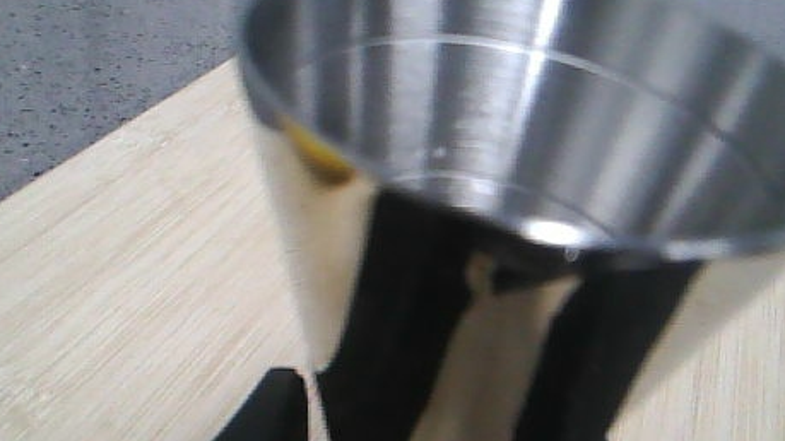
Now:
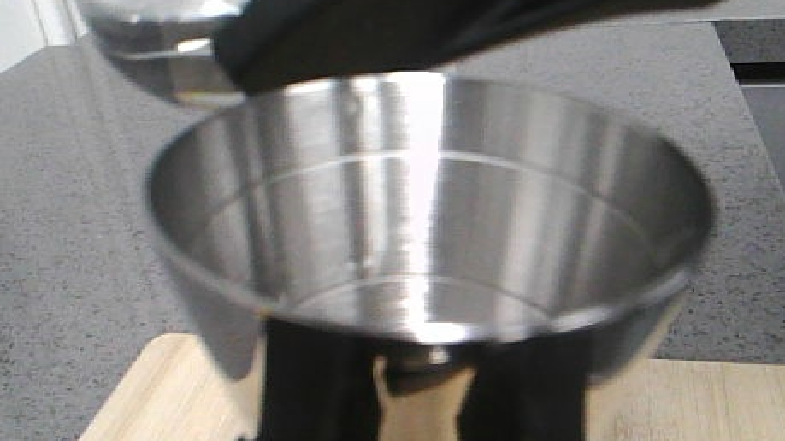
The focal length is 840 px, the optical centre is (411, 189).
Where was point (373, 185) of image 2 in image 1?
moved
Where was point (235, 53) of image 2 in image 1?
moved
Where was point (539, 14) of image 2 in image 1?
moved
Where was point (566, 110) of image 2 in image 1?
moved
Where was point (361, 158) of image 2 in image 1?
moved
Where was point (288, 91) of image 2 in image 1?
moved
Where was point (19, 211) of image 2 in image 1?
out of view
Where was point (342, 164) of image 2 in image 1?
moved
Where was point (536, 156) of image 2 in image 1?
moved
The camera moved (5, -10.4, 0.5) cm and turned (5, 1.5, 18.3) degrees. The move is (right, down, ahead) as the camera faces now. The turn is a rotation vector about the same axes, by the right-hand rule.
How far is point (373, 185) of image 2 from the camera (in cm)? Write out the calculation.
In image 1: it moved, so can't triangulate
Estimated depth ≈ 11.8 cm
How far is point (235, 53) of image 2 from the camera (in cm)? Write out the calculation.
In image 1: it moved, so can't triangulate
Estimated depth ≈ 9.5 cm
